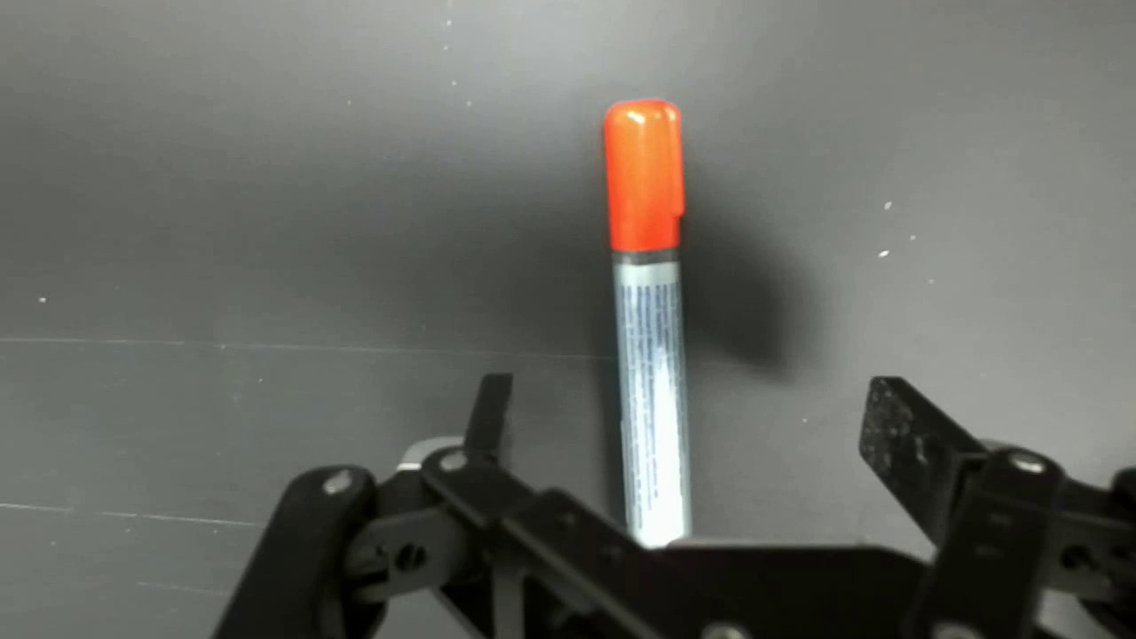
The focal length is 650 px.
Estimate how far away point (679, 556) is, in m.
0.09
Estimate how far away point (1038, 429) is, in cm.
19.6
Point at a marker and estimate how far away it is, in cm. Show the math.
Pixel: (651, 355)
Edge pixels: (616, 324), (682, 321)
Apparent size = sqrt((682 - 616)^2 + (324 - 321)^2) = 66 px
Physical size: about 1.8 cm
Depth = focal length * physical size / apparent size = 650 * 1.8 / 66 = 17.7 cm
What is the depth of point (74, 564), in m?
0.21
